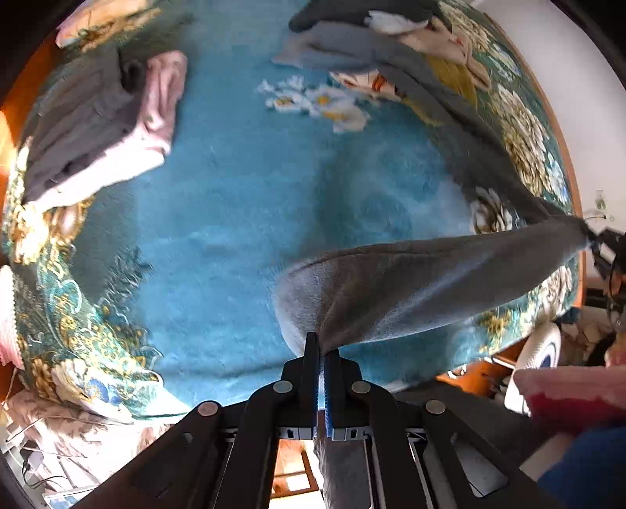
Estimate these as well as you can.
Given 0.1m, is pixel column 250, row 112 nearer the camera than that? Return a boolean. False
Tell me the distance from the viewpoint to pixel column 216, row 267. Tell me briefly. The camera is separated from pixel column 216, row 267 by 0.283m.
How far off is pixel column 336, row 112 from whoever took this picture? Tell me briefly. From the viewpoint of this photo, pixel column 336, row 112 is 0.285m away.
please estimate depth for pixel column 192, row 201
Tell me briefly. The depth of pixel column 192, row 201 is 0.274m.
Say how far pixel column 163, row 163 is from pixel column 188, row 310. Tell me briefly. Pixel column 163, row 163 and pixel column 188, row 310 sit about 0.207m from each other.
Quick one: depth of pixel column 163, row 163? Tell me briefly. Pixel column 163, row 163 has a depth from the camera of 0.263m.
